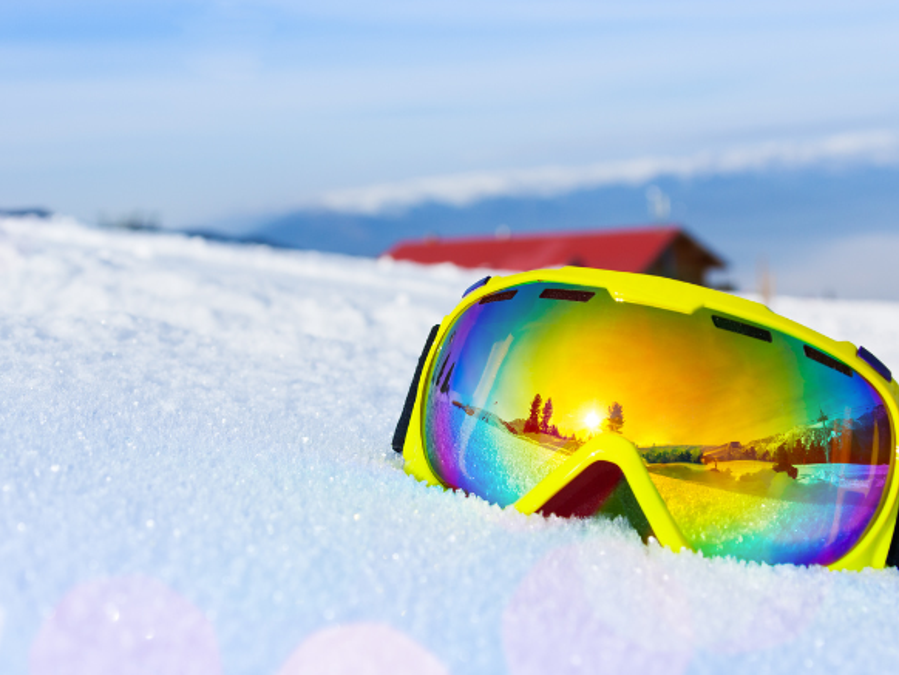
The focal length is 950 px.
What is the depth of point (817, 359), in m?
0.329
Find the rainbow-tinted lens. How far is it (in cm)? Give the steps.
Location: (681, 413)
Endpoints: (436, 362), (885, 473)
Span in pixels = √((885 - 436)² + (473 - 362)²) = 463 px
Real span ≈ 16.6 cm
Distance = focal length · real span / span in pixels = 950 · 16.6 / 463 = 34.1 cm
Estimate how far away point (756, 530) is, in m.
0.320
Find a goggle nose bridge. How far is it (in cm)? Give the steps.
Location: (592, 487)
Endpoints: (552, 471), (678, 525)
Span in pixels = √((678 - 552)² + (525 - 471)²) = 137 px
Real span ≈ 4.6 cm
Distance = focal length · real span / span in pixels = 950 · 4.6 / 137 = 31.9 cm
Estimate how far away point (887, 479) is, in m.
0.316
